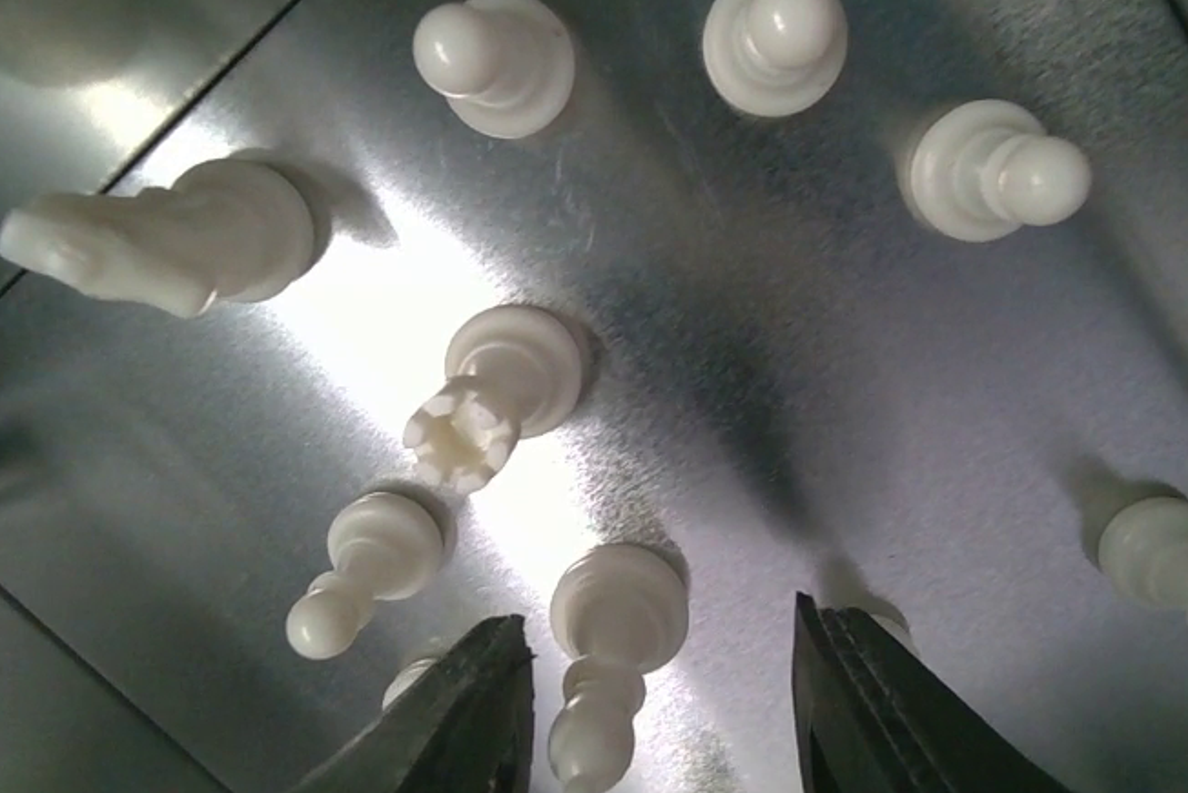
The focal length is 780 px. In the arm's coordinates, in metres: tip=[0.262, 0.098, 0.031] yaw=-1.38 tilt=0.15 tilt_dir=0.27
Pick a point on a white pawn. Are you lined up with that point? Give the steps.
White pawn: pixel (1167, 564)
Where the gripper would land: (681, 596)
Offset right in the image ≈ 0.062 m
Offset up in the image ≈ 0.008 m
Image right, in the arm's axes = (cos(yaw), sin(yaw)) = (cos(-1.38), sin(-1.38)) = (0.190, -0.982)
Image up, in the arm's axes = (-sin(yaw), cos(yaw)) = (0.982, 0.190)
Move = offset right * image right + offset up * image up = 0.062 * (0.190, -0.982) + 0.008 * (0.982, 0.190) = (0.020, -0.059) m
Goal = tip + move = (0.262, 0.098) + (0.020, -0.059) = (0.282, 0.039) m
Length of the move = sqrt(0.020^2 + (-0.059)^2) = 0.062 m
Lined up (within 0.02 m)? 0.062 >= 0.02, so no
